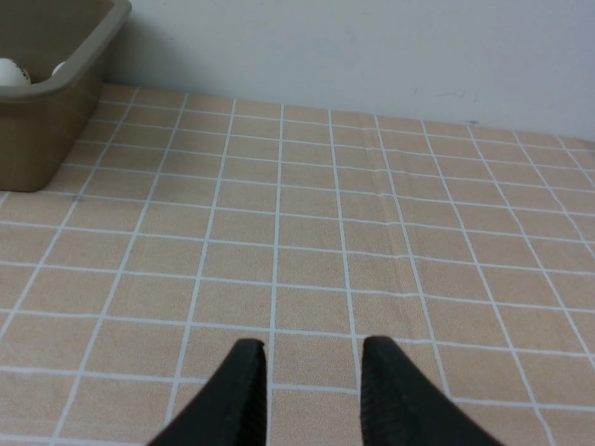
Estimate how far from the lens the spot at <497, 131> is.
=> 581mm
What depth does the camera see the spot at <294, 342> at?
=> 320mm
How far back from the lens is the spot at <379, 39>?
=> 543mm
The spot at <497, 396> — depth?
=> 306mm
How much farther into the scene does the spot at <460, 104> lie than the spot at <488, 342>?
=> 242mm
please estimate depth for the spot at <449, 327>
=> 345mm
From the spot at <497, 131>, how far is the spot at <460, 104>?
=> 47mm
How far is the spot at <294, 342> located from the spot at <379, 39>?
=> 340mm
